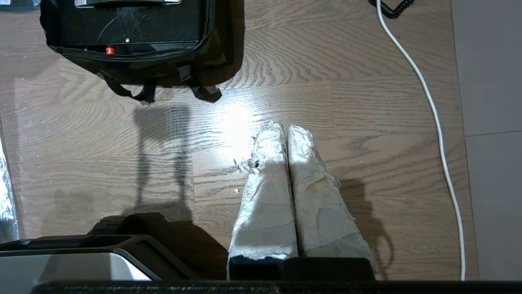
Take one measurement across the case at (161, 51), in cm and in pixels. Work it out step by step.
True size: about 36.0 cm
Opposite edges: (54, 51), (243, 51)
Size in pixels = 243 - 54 = 189 px
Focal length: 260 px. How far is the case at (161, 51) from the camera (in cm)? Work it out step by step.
Distance from the camera = focal length * true size / size in pixels = 260 * 36.0 / 189 = 49.5 cm
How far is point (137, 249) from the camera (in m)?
0.371
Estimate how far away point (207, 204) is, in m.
0.596
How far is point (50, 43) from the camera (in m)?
0.456
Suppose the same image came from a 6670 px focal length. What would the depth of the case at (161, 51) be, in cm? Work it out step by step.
Distance from the camera = focal length * true size / size in pixels = 6670 * 36.0 / 189 = 1270.5 cm
